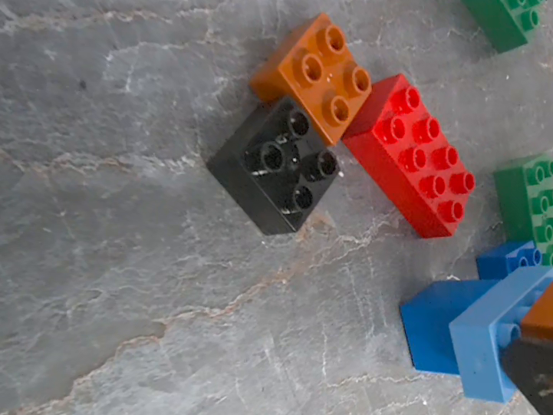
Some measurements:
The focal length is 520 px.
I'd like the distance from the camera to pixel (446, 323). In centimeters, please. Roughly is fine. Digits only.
21
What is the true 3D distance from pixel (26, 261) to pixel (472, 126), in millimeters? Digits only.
220
